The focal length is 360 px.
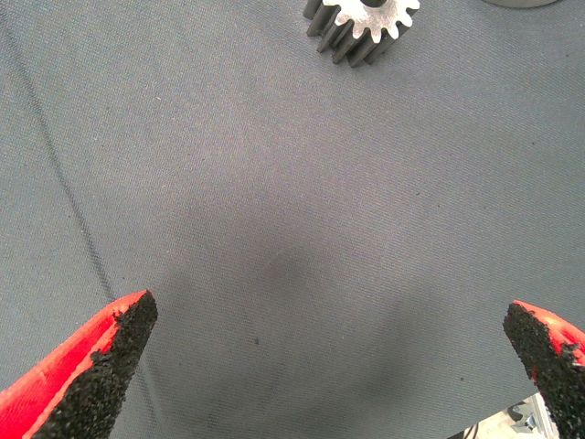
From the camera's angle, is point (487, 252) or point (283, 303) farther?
point (487, 252)

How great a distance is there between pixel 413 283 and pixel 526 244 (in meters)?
0.067

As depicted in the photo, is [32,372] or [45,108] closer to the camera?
[32,372]

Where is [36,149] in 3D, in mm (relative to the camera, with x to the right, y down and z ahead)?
(-97, -27, 130)

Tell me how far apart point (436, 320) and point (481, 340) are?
0.093ft

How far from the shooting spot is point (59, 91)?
132 millimetres

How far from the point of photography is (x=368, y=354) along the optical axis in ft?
0.540

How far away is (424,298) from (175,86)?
0.145 metres

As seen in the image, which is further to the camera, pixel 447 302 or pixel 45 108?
pixel 447 302

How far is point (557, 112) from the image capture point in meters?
0.183

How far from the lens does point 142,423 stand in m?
0.143

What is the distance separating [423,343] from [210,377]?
10.0cm

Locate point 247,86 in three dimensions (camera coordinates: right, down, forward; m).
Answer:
(-0.021, -0.057, 0.147)

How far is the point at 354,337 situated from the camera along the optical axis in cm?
16.2

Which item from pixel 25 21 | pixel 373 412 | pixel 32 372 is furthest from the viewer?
pixel 373 412

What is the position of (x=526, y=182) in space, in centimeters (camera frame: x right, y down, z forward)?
(11.6, -2.1, 18.0)

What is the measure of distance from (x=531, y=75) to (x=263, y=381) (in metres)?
0.198

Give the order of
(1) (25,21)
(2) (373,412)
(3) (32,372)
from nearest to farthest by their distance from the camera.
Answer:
1. (3) (32,372)
2. (1) (25,21)
3. (2) (373,412)

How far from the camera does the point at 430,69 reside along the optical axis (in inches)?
6.53

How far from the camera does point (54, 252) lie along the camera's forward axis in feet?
0.436

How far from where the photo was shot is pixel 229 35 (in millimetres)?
145

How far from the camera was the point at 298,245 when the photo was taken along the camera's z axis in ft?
0.508

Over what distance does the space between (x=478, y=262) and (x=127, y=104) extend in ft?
0.569
